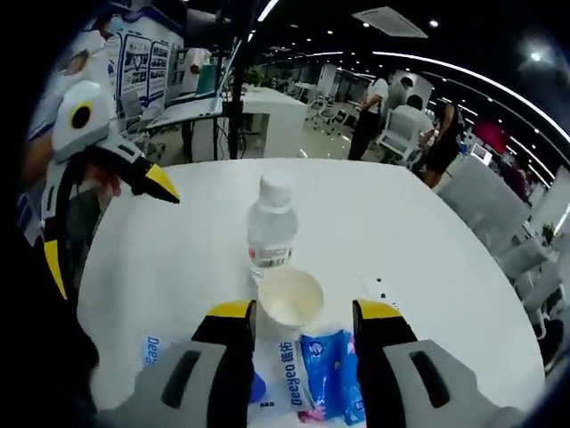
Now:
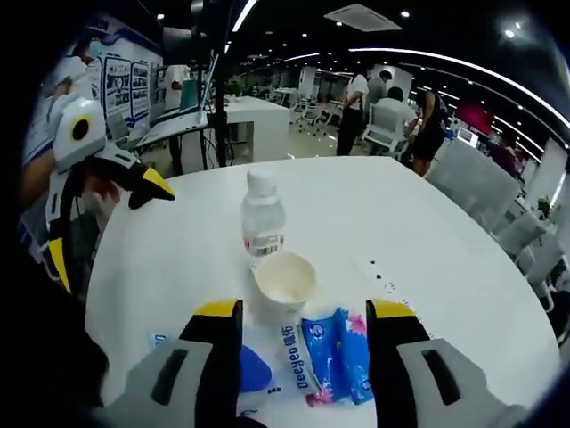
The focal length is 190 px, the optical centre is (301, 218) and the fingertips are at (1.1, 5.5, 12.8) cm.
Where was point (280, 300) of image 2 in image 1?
[281, 319]
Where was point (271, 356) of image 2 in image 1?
[267, 369]
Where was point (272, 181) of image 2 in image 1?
[286, 191]
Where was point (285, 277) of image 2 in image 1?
[289, 292]
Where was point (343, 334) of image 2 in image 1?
[343, 355]
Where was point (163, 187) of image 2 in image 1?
[167, 188]
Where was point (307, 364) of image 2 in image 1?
[303, 381]
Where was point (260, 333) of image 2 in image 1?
[258, 347]
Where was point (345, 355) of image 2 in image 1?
[343, 376]
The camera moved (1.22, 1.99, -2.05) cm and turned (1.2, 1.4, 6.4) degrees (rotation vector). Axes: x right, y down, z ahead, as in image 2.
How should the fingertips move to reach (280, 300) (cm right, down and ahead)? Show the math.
Same point in image 1: (281, 319)
Lens distortion: too large to triangulate
Depth by eye ≈ 18.9 cm
Right of the camera ≈ -2.3 cm
Down from the camera ≈ 8.7 cm
Offset = (right, down, depth) - fingertips = (-2.3, 8.7, 18.9) - (1.1, 5.5, 12.8) = (-3.4, 3.2, 6.1) cm
If I closed now, would that point be between the fingertips? no
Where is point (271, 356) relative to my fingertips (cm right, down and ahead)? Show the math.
Same point in image 1: (267, 369)
Lens distortion: too large to triangulate
Depth by eye ≈ 19.1 cm
Right of the camera ≈ -3.8 cm
Down from the camera ≈ 17.4 cm
Offset = (right, down, depth) - fingertips = (-3.8, 17.4, 19.1) - (1.1, 5.5, 12.8) = (-4.9, 11.9, 6.3) cm
If I closed now, would that point be between the fingertips? no
